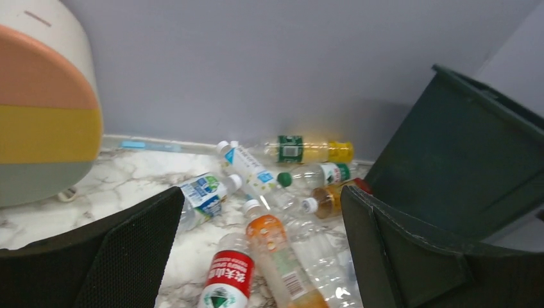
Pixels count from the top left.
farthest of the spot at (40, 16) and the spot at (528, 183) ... the spot at (528, 183)
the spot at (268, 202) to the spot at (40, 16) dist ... 396 mm
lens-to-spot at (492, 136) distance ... 475 mm
